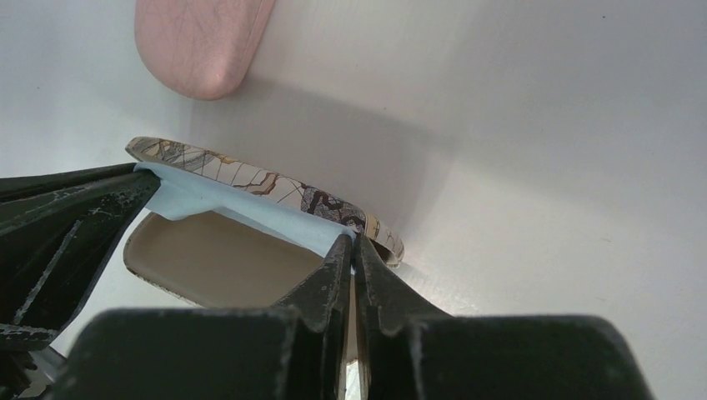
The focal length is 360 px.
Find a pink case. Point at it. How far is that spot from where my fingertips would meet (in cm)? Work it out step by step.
Where the fingertips would meet: pixel (352, 241), depth ≈ 14.9 cm
Pink case: pixel (198, 35), depth ≈ 17.7 cm
Forward = object depth − fingertip depth = 17.7 − 14.9 = 2.8 cm
Right of the fingertips ≈ -7.7 cm
Down from the fingertips ≈ -9.9 cm
Distance = √(forward² + right² + down²) = √(2.8² + (-7.7)² + (-9.9)²) = 12.9 cm
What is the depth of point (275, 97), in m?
0.207
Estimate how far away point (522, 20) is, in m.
0.157
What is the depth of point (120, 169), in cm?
17.3
